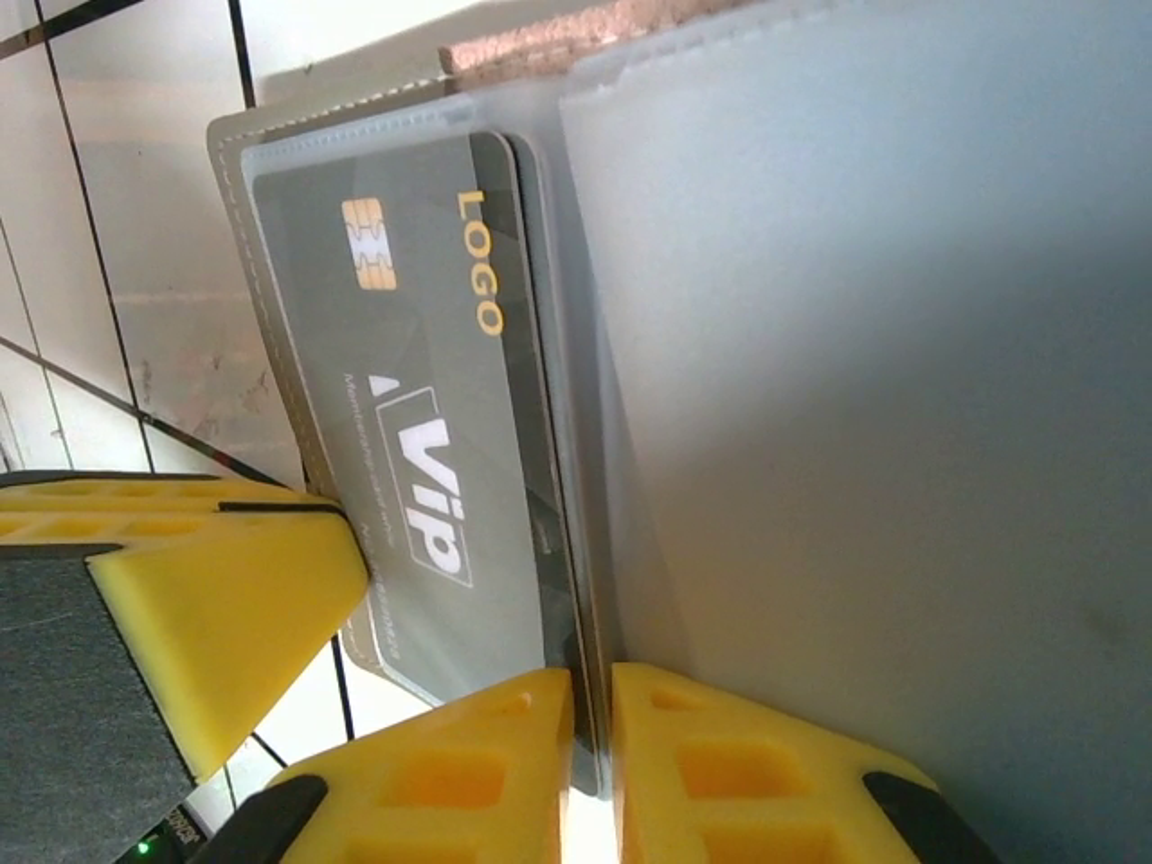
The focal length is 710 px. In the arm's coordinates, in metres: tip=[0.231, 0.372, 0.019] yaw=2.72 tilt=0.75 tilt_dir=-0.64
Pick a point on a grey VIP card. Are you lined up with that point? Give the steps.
Grey VIP card: pixel (423, 414)
Going straight down, the gripper lands at: (591, 702)
Offset right in the picture ≈ -0.025 m
Offset up in the picture ≈ 0.036 m
Picture right, in the arm's axes = (cos(yaw), sin(yaw)) = (cos(2.72), sin(2.72)) = (-0.912, 0.409)
Picture up, in the arm's axes = (-sin(yaw), cos(yaw)) = (-0.409, -0.912)
Move = offset right × picture right + offset up × picture up = -0.025 × (-0.912, 0.409) + 0.036 × (-0.409, -0.912) = (0.008, -0.043) m
New position = tip + move = (0.231, 0.372) + (0.008, -0.043) = (0.239, 0.329) m
Length of the move = √(0.008² + (-0.043)²) = 0.044 m
Lined up (within 0.02 m)? 0.044 ≥ 0.02, so no
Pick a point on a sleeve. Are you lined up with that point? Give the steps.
Sleeve: pixel (864, 449)
Going straight down, the gripper lands at: (591, 702)
Offset right in the picture ≈ 0.032 m
Offset up in the picture ≈ 0.042 m
Picture right, in the arm's axes = (cos(yaw), sin(yaw)) = (cos(2.72), sin(2.72)) = (-0.912, 0.409)
Picture up, in the arm's axes = (-sin(yaw), cos(yaw)) = (-0.409, -0.912)
Move = offset right × picture right + offset up × picture up = 0.032 × (-0.912, 0.409) + 0.042 × (-0.409, -0.912) = (-0.046, -0.025) m
New position = tip + move = (0.231, 0.372) + (-0.046, -0.025) = (0.185, 0.347) m
Length of the move = √((-0.046)² + (-0.025)²) = 0.052 m
Lined up (within 0.02 m)? 0.052 ≥ 0.02, so no
